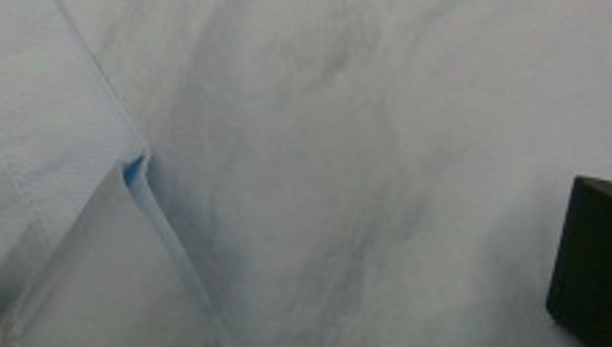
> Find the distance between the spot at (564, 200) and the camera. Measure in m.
0.130 meters from the camera.
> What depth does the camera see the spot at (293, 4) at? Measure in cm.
Somewhere near 15.8 centimeters.
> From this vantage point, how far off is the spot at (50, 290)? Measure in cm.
8.5 centimeters from the camera.
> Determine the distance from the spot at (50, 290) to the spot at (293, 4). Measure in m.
0.103 meters
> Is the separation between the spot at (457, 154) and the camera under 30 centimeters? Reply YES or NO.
YES
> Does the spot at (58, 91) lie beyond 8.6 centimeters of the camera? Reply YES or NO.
YES
